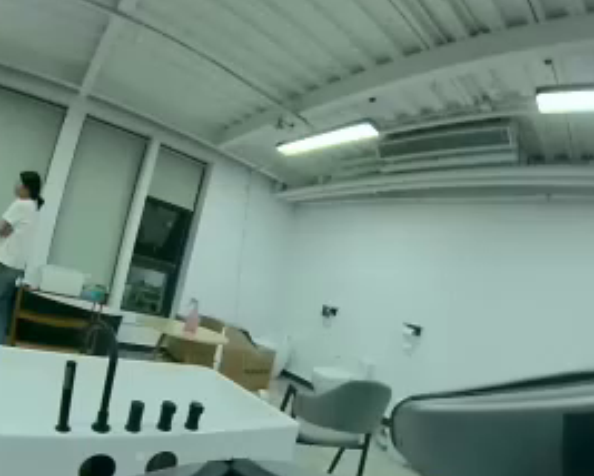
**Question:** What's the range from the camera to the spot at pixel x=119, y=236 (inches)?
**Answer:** 136.4 inches

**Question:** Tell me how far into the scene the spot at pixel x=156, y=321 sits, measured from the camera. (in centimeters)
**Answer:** 185.6 centimeters

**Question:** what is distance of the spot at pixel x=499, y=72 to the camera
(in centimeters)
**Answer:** 211.8 centimeters

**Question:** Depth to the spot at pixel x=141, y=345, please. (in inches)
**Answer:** 138.4 inches

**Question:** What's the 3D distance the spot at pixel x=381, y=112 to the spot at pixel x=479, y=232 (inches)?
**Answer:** 57.0 inches

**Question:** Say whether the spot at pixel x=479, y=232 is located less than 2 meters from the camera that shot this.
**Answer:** nope

